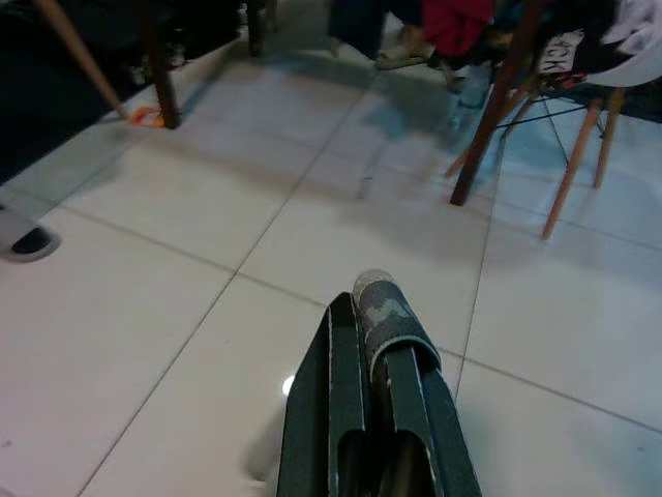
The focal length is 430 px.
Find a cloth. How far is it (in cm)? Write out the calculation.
Pixel: (453, 23)
Edge pixels: (424, 27), (484, 27)
Size in the image = 484 - 424 = 60 px
Real size ≈ 11.6 cm
Depth = focal length × real size / size in the image = 430 × 11.6 / 60 = 83.1 cm
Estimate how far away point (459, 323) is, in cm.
97.7
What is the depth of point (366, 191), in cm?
125.4
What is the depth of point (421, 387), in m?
0.07
